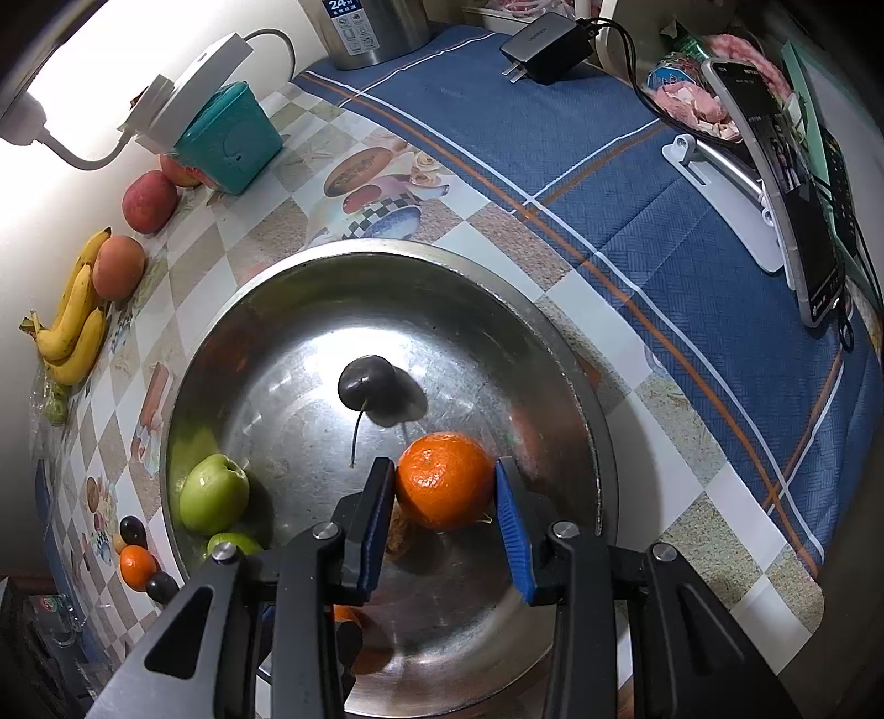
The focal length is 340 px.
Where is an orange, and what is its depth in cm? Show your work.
Pixel: (446, 473)
Endpoints: (396, 481), (493, 481)
Size in the image = 493 − 396 = 97 px
True size ≈ 3.3 cm
Distance = focal length × true size / size in the image = 340 × 3.3 / 97 = 11.6 cm
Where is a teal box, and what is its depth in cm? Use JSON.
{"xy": [231, 138], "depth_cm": 18.2}
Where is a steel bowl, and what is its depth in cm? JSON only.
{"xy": [486, 368], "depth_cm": 14.8}
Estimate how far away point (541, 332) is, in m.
0.118
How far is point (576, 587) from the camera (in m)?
0.057
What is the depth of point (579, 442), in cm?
11.1
